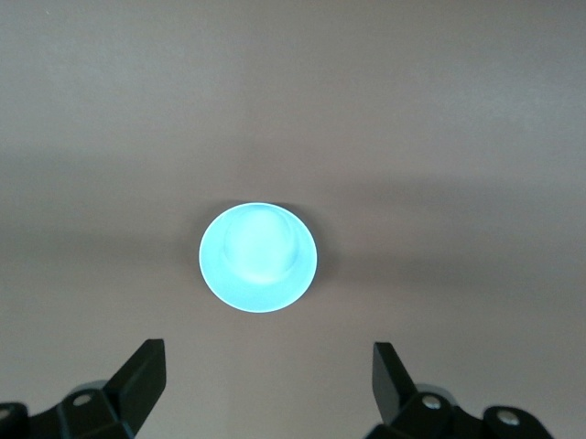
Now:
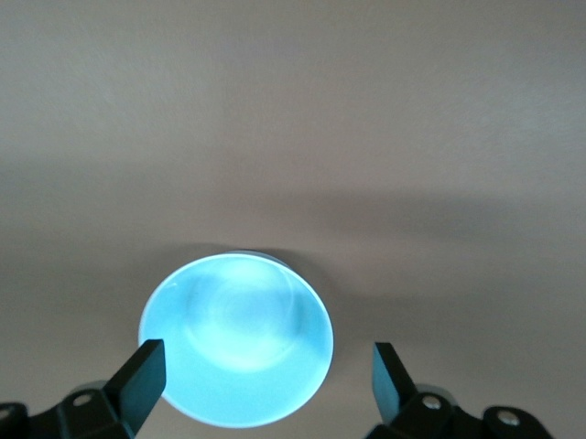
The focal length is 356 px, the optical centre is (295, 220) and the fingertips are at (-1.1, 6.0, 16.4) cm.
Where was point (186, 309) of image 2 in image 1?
[222, 243]
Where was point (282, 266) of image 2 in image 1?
[287, 214]
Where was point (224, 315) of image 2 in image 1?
[247, 246]
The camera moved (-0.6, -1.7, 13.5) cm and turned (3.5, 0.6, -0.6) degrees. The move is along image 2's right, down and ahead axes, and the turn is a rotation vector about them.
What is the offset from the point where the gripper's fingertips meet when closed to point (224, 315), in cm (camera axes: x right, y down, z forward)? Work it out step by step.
Match in image 1: (247, 246)
Lens distortion: small
Without the rotation = (247, 246) rotated by (-3.5, -0.6, 0.6) degrees = (242, 268)
Shift in y = 268 - 315 = -47 px
Pixels from centre = 268 - 220 = 48 px
Depth = (focal length * move down - pixels from centre * move ahead) / shift = (356 * (-1.7) - 48 * 13.5) / (-47) = (-605.2 - 648) / (-47) = -1253.2 / (-47) = 26.7 cm
Right of the camera = (x - centre x) * depth / focal length = (224 - 295) * 26.7 / 356 = -5.3 cm
Down from the camera = (y - centre y) * depth / focal length = (315 - 220) * 26.7 / 356 = 7.1 cm
Offset = (right, down, depth) - fingertips = (-5.3, 7.1, 26.7) - (-1.1, 6.0, 16.4) = (-4.2, 1.1, 10.3) cm
Would the fingertips close on that exact spot? no
